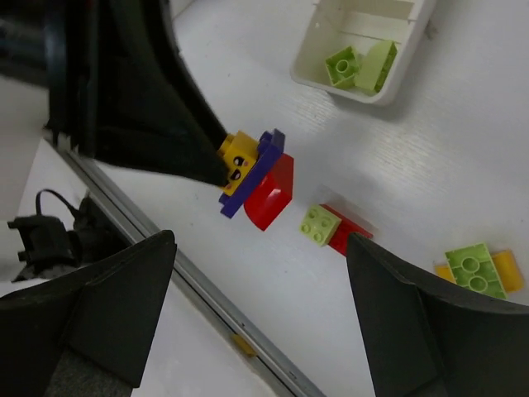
In this image, the depth of the purple brick near 270,148 is roughly 0.20 meters.
A grasp on the lime green brick near 320,223 requires a jaw opening of about 0.03 meters.
In this image, the depth of the lime green brick near 320,223 is roughly 0.32 meters.
